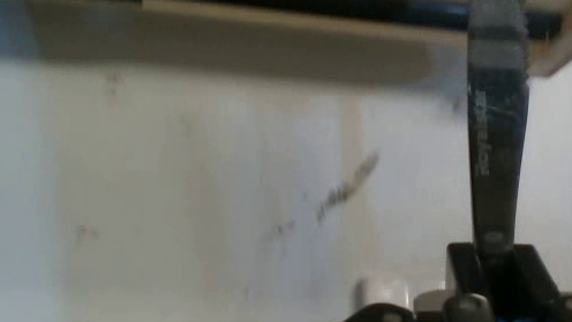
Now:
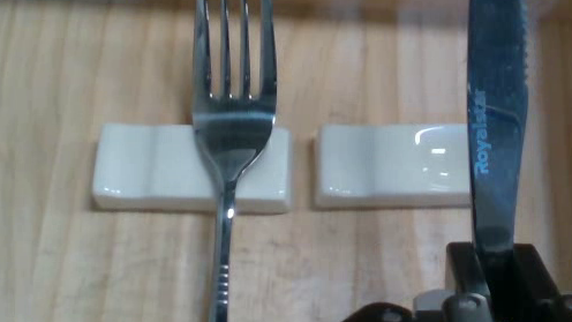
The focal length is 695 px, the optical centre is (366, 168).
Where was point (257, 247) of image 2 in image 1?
out of view
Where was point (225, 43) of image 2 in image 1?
out of view
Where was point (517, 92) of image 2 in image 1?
moved
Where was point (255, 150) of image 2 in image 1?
out of view
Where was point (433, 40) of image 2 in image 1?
out of view
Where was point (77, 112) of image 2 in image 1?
out of view
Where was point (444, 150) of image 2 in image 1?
out of view
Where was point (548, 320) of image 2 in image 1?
on the gripper
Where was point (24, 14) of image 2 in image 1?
out of view
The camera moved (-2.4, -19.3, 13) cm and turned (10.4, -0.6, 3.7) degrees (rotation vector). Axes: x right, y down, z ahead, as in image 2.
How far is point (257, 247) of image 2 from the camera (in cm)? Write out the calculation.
Same point in image 1: out of view, so can't triangulate
Depth ~ 28.5 cm
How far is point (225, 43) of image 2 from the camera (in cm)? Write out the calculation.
Same point in image 1: out of view, so can't triangulate
Depth ~ 28.1 cm
